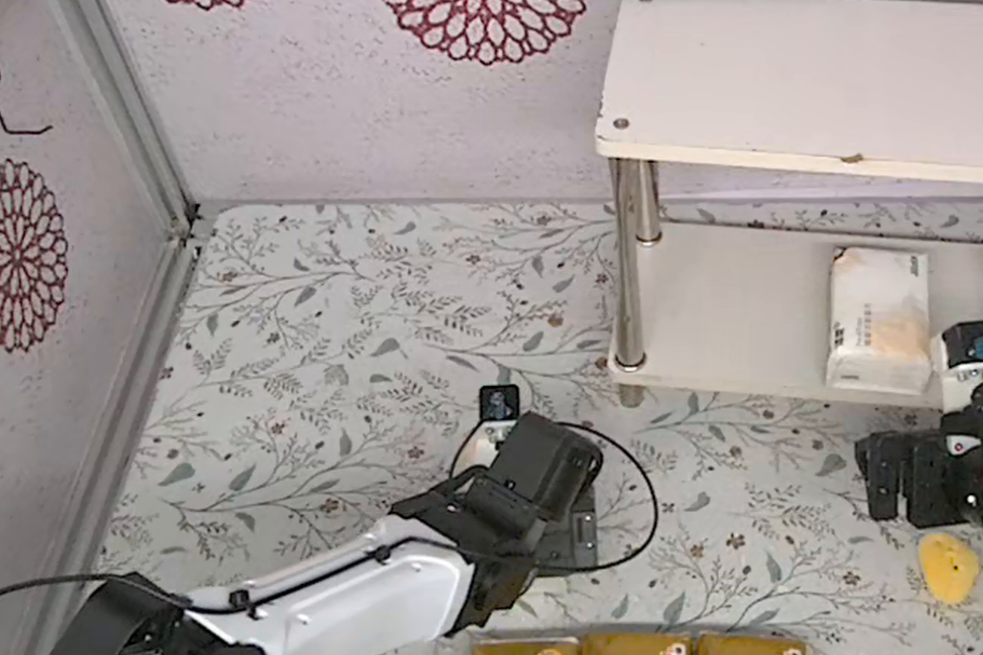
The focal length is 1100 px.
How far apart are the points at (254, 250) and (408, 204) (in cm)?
17.3
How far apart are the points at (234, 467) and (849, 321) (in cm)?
58.3
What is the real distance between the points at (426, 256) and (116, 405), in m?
0.349
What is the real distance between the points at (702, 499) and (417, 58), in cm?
53.8
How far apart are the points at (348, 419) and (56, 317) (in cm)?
29.0
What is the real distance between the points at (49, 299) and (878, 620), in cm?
81.4
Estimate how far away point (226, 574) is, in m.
0.959
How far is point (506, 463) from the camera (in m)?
0.729
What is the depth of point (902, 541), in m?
0.977
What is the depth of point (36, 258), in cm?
101.5
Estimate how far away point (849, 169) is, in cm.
79.3
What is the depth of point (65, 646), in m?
0.472
